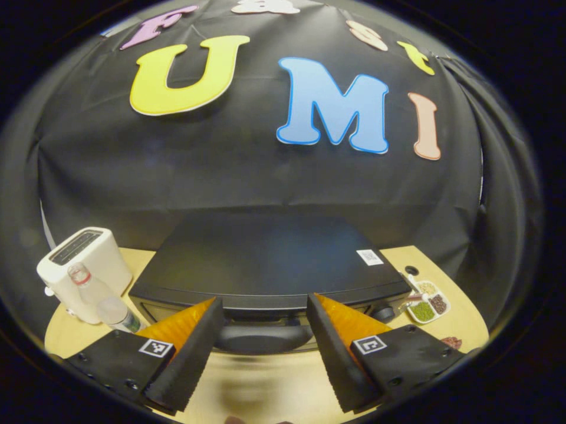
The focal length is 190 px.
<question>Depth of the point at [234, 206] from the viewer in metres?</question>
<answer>0.477 m.</answer>
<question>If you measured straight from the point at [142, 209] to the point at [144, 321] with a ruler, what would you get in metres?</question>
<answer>0.348 m.</answer>
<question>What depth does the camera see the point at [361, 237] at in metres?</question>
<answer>0.301 m.</answer>
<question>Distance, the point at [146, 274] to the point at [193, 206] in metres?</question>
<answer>0.317 m.</answer>
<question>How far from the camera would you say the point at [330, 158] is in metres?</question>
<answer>0.464 m.</answer>
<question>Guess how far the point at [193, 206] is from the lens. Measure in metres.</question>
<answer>0.456 m.</answer>
